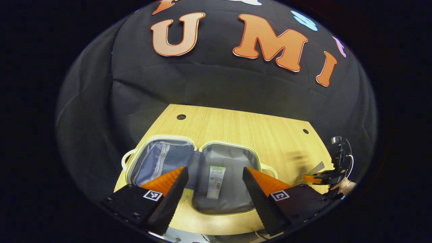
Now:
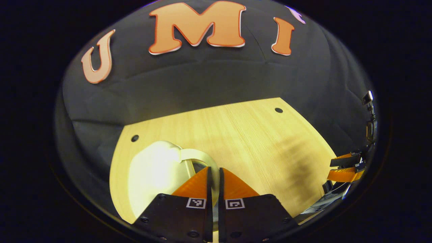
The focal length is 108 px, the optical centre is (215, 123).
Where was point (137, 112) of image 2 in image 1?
[192, 96]
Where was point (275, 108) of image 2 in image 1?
[303, 129]
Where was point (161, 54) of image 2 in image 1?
[240, 57]
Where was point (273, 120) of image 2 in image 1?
[301, 138]
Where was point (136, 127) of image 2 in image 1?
[184, 108]
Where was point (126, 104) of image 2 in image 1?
[185, 86]
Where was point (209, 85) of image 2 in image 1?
[263, 94]
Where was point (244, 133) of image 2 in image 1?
[278, 140]
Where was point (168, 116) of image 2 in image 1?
[217, 109]
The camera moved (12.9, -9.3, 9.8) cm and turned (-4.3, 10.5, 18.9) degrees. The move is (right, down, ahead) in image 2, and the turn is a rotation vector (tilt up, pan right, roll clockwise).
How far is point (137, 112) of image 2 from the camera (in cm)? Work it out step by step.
In image 1: (192, 96)
Lens distortion: too large to triangulate
Depth ≈ 51.8 cm
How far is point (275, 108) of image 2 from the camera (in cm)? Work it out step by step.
In image 1: (303, 129)
Lens distortion: too large to triangulate
Depth ≈ 64.6 cm
